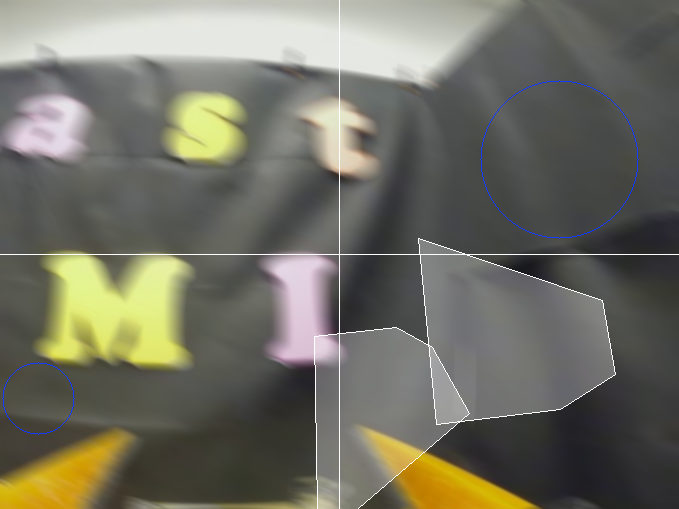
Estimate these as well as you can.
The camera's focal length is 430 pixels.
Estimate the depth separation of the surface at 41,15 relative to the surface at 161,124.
287 mm
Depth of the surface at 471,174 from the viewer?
1102 mm
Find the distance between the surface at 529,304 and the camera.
880 mm
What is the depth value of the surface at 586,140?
728 mm
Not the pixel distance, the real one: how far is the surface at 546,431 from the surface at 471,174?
748 mm
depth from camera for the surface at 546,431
752 mm
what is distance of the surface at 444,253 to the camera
1166 mm
